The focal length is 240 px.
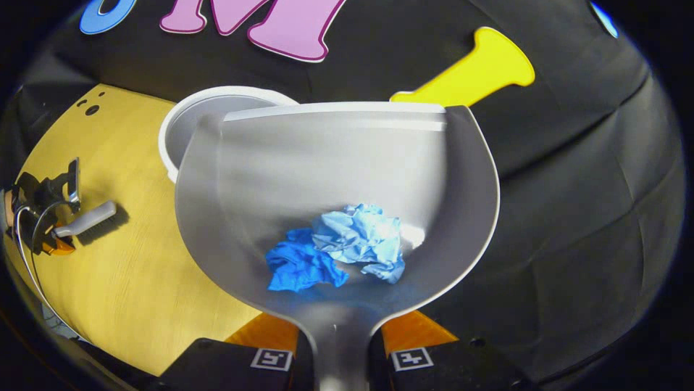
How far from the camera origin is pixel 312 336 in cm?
8.6

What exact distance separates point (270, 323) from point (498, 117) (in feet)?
1.683

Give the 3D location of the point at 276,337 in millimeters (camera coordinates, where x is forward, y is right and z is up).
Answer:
(83, -31, -73)

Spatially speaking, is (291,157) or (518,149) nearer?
(291,157)

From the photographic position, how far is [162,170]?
397 mm

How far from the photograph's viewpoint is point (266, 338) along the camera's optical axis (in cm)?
8.1

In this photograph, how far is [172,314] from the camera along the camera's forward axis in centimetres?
28.5

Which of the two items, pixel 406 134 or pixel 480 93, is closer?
pixel 406 134

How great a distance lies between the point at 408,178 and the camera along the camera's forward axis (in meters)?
0.155

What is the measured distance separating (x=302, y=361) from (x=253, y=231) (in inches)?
4.03

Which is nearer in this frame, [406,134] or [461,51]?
[406,134]

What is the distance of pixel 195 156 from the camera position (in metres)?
0.129

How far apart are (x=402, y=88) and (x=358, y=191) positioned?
31.9cm

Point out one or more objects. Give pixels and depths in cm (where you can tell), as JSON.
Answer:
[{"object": "dustpan", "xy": [336, 186], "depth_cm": 15.5}, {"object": "garbage bin", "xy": [190, 131]}]

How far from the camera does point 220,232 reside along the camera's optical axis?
13.0 centimetres

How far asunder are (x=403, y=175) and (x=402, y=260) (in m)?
0.064

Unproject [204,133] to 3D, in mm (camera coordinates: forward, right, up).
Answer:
(136, -100, 49)

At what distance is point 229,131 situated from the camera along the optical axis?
15.1 cm
